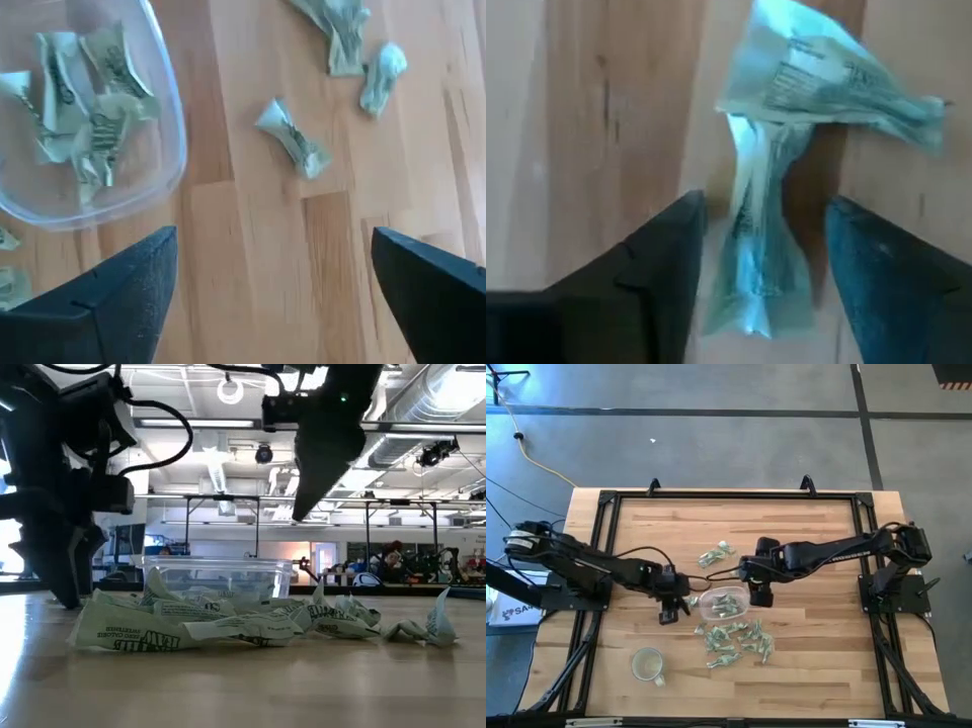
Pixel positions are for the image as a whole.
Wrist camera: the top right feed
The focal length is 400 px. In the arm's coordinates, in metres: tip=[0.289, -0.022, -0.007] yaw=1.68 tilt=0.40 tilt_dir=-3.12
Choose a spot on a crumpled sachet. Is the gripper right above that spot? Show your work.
Crumpled sachet: pixel (830, 83)
Spot straight below the gripper: (770, 217)
Gap right in the picture ≈ 0.015 m
Gap up in the picture ≈ 0.036 m
Picture right, in the arm's axes = (cos(yaw), sin(yaw)) = (cos(1.68), sin(1.68)) = (-0.109, 0.994)
Picture up, in the arm's axes = (-sin(yaw), cos(yaw)) = (-0.994, -0.109)
Move = gap right × picture right + gap up × picture up = 0.015 × (-0.109, 0.994) + 0.036 × (-0.994, -0.109) = (-0.037, 0.011) m
New position = tip + move = (0.289, -0.022) + (-0.037, 0.011) = (0.252, -0.011) m
Length of the move = √((-0.037)² + 0.011²) = 0.039 m
Lined up (within 0.02 m)? 0.039 ≥ 0.02, so no
